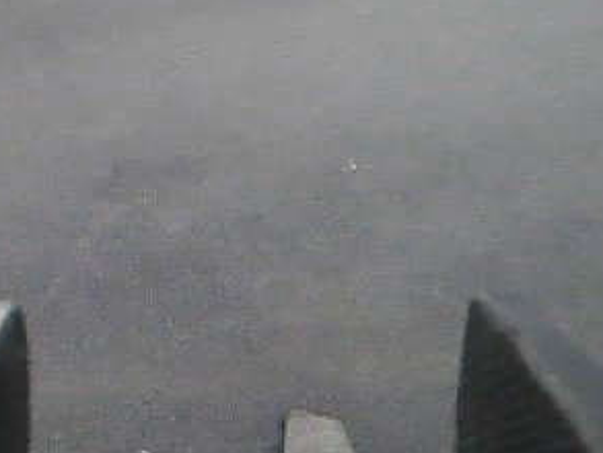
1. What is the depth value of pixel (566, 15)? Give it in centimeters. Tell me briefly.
Pixel (566, 15) appears at a camera distance of 79.6cm.
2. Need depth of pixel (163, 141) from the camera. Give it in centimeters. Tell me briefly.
In camera coordinates, pixel (163, 141) has a depth of 64.2cm.
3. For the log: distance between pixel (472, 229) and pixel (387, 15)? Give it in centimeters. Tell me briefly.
The straight-line distance between pixel (472, 229) and pixel (387, 15) is 27.3cm.
